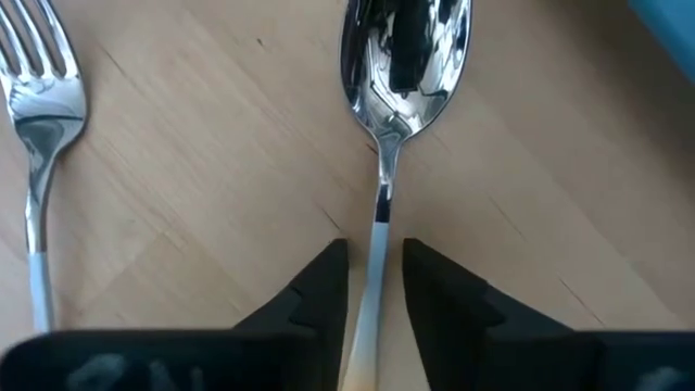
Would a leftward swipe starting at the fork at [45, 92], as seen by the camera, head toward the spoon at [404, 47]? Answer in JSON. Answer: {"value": "no"}
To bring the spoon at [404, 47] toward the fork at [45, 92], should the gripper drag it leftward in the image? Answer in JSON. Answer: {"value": "yes"}
